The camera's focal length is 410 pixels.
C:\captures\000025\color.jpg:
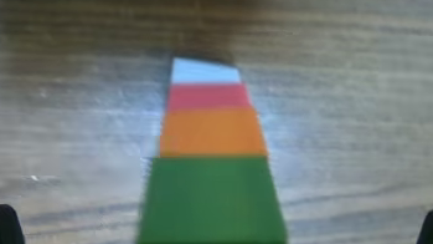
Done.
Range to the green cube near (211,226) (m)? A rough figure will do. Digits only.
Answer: 0.07
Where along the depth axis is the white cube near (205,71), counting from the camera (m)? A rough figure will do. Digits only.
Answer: 0.16
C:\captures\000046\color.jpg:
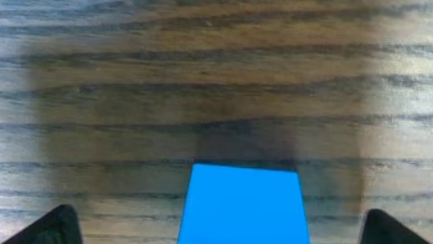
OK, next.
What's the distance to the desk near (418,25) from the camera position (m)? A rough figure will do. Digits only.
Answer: 0.08
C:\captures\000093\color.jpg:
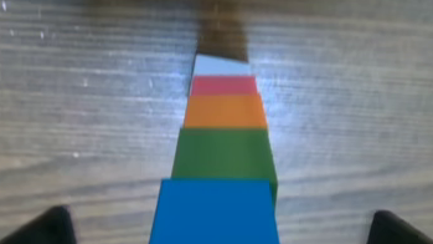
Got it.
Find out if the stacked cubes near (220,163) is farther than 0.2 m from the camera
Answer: No
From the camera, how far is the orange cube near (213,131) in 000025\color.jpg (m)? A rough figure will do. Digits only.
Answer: 0.10
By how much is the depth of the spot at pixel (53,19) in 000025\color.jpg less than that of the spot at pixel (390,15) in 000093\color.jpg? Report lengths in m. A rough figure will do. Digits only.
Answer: 0.03
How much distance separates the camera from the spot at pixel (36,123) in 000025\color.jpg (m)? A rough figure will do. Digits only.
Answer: 0.17
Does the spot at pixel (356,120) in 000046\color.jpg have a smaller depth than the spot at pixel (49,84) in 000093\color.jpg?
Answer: Yes
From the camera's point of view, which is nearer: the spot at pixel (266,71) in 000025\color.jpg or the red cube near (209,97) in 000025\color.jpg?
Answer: red cube near (209,97) in 000025\color.jpg
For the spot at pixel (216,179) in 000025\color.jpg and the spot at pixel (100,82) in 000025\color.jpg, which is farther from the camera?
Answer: spot at pixel (100,82) in 000025\color.jpg
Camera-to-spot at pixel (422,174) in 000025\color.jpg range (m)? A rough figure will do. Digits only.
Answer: 0.19
